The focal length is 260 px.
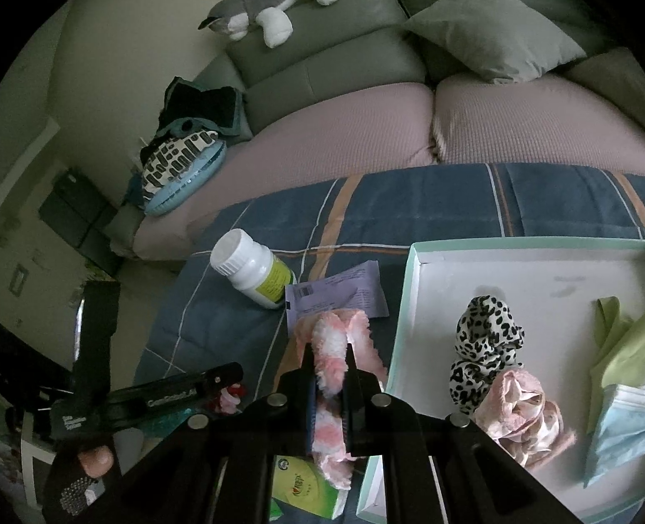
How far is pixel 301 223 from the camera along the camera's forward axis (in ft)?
1.220

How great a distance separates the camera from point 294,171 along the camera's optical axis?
1.687 ft

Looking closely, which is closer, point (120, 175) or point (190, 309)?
point (190, 309)

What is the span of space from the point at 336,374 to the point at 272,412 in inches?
1.32

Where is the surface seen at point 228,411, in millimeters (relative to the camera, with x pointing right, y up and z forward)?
(-101, -156, 223)

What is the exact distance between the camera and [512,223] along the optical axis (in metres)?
0.207

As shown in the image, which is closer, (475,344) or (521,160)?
(475,344)

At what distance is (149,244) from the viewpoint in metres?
1.021

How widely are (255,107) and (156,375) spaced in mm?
1052

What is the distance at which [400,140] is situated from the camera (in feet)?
1.409

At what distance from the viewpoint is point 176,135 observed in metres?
0.853

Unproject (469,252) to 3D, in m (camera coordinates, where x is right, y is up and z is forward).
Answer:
(0.130, 0.011, 0.199)

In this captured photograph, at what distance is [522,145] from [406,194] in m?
0.222

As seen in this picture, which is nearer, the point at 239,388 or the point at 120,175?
the point at 239,388

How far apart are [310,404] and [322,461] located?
7.6cm

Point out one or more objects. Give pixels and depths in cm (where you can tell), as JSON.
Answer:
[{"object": "ribbed cap", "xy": [230, 253], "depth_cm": 23.8}, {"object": "leopard-print scrunchie", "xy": [482, 348], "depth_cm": 12.9}, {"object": "lime-green cloth", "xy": [624, 348]}, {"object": "fluffy pink-and-white sock", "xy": [330, 355], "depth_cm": 10.2}, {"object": "lilac paper sachet", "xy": [336, 291], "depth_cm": 24.7}, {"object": "pink satin scrunchie", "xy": [524, 418], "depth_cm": 8.5}]

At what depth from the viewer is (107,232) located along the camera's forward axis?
4.016 feet

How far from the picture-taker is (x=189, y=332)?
34.9 centimetres
